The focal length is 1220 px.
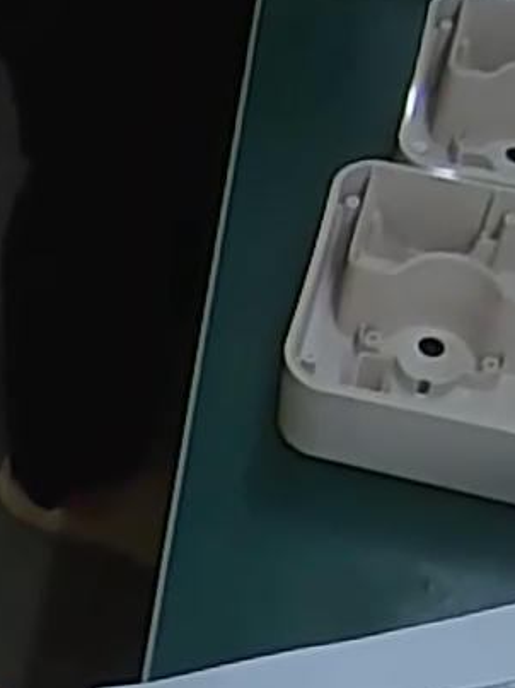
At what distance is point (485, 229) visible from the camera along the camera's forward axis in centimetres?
42.4

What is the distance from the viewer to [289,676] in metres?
0.306

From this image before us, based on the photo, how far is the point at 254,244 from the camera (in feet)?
1.456

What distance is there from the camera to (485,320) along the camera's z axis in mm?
419

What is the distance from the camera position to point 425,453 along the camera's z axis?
1.240ft

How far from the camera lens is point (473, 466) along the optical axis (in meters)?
0.379

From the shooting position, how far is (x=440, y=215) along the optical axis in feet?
1.402

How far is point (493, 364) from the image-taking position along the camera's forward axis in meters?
0.405

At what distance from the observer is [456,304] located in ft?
1.376
